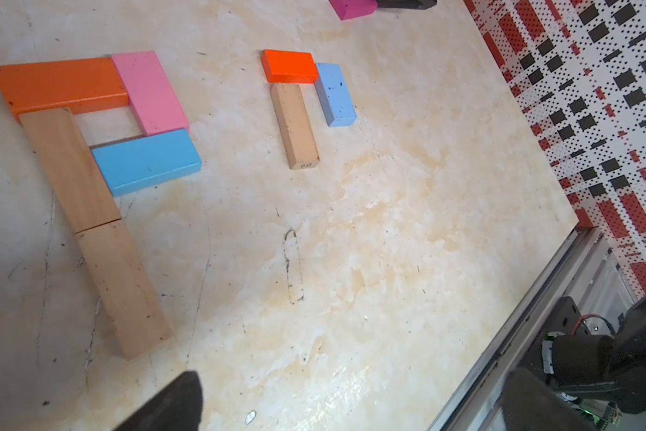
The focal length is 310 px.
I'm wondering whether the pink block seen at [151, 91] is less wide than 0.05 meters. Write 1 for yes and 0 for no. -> 1
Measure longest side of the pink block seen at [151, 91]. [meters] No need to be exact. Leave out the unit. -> 0.06
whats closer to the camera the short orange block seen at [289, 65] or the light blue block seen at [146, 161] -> light blue block
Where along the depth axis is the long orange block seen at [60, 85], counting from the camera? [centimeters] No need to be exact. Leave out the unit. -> 20
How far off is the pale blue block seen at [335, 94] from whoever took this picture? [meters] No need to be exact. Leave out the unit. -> 0.31
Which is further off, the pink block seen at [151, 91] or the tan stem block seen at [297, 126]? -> tan stem block
